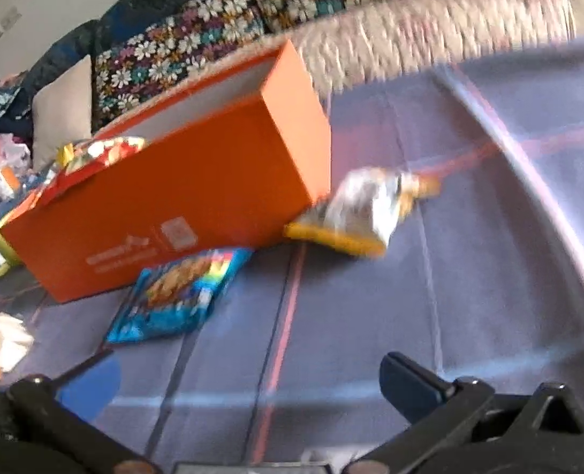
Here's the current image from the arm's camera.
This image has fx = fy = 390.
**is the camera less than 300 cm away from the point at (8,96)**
yes

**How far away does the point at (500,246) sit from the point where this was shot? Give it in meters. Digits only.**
0.192

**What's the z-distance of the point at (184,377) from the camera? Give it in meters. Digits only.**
0.211

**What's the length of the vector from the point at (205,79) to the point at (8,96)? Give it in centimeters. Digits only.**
174.8

